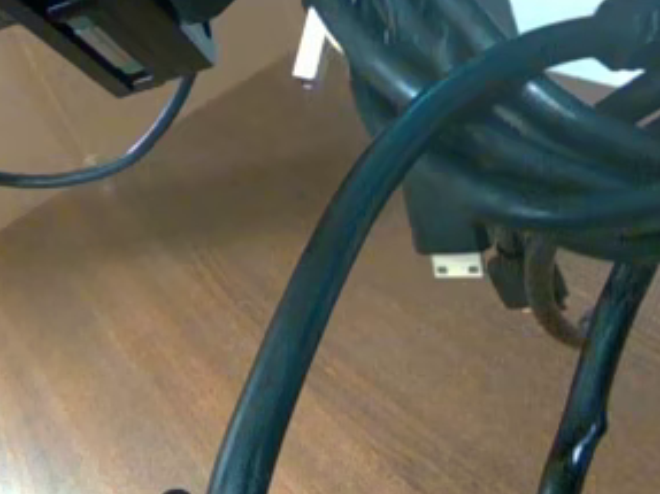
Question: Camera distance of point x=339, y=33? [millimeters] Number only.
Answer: 120

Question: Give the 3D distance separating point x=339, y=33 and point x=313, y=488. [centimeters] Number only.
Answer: 42.4

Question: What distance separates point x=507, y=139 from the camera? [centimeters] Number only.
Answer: 11.0

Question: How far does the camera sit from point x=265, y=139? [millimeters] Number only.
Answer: 898

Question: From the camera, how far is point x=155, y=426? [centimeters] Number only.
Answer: 58.0

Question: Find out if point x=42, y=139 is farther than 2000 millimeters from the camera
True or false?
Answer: False

